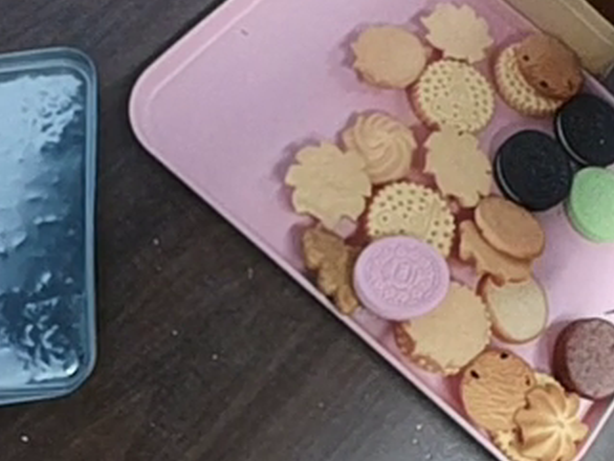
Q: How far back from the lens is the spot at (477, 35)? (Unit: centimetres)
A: approx. 36.1cm
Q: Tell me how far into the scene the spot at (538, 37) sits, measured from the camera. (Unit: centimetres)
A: approx. 36.1cm
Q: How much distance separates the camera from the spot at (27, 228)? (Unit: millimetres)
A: approx. 306mm
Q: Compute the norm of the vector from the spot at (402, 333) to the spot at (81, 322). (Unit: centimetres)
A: approx. 15.5cm
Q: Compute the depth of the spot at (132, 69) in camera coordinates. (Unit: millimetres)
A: approx. 341mm
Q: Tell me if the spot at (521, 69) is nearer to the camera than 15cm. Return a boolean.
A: false
